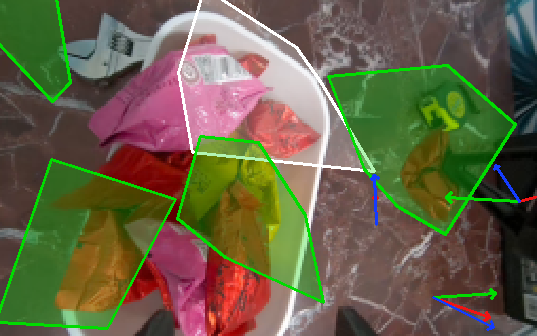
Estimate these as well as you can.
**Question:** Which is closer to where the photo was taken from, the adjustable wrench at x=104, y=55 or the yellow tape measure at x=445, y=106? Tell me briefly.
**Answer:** The closer one is the adjustable wrench.

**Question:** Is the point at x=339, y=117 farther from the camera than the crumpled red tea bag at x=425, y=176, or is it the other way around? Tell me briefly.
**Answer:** It would be the point at x=339, y=117.

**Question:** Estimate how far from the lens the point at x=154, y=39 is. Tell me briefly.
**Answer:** 17.2 centimeters.

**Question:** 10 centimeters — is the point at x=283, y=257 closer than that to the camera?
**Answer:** no

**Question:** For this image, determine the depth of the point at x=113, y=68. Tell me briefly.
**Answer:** 20.5 centimeters or so.

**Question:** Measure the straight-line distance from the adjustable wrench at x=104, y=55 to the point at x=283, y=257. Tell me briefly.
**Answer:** approx 22.5 centimeters

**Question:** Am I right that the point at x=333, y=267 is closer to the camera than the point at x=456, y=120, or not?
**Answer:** yes

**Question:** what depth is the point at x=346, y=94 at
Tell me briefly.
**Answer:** It's about 34.9 centimeters away.

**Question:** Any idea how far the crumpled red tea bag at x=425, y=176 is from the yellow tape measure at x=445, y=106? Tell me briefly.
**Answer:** Around 22.2 centimeters.

